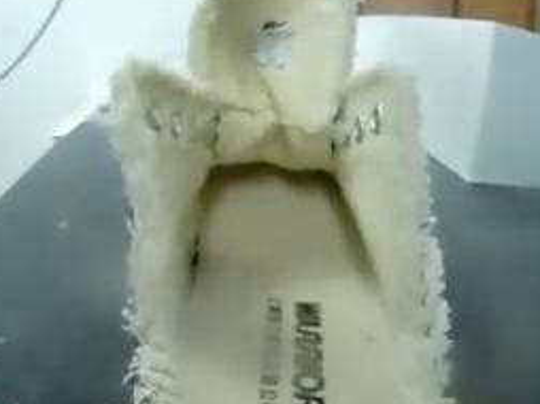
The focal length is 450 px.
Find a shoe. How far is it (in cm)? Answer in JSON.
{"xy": [411, 317], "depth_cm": 10.1}
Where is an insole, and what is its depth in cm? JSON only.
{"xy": [296, 343], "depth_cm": 13.7}
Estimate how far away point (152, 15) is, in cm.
125.5
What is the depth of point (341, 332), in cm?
14.2
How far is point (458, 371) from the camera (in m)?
0.163
